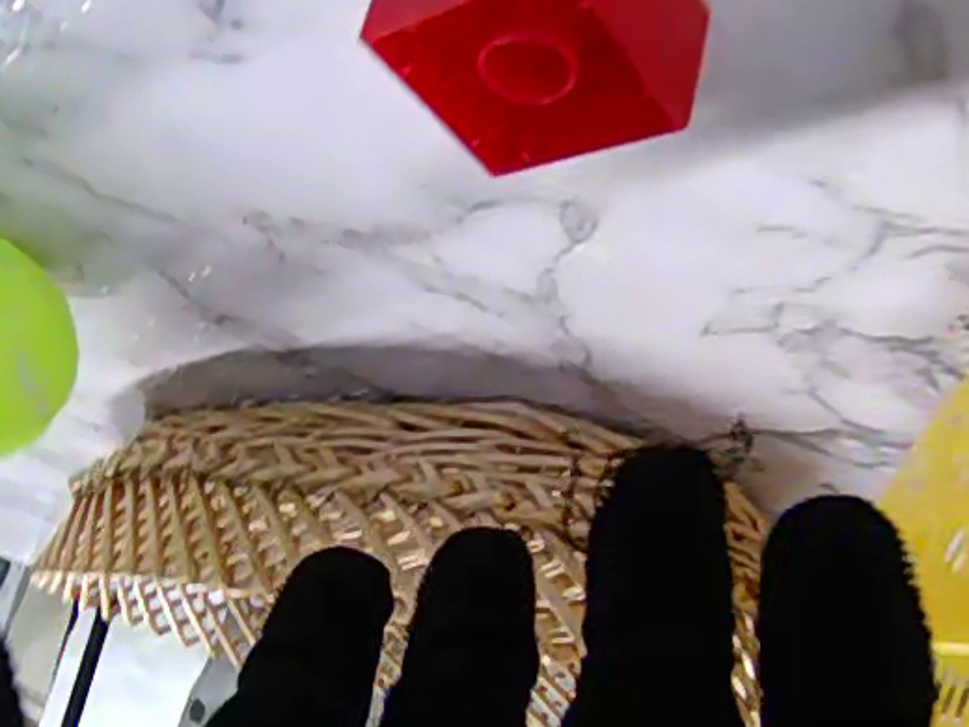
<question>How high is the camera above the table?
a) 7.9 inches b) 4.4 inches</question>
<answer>b</answer>
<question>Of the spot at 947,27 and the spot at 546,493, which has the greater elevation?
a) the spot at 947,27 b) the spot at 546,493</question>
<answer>b</answer>
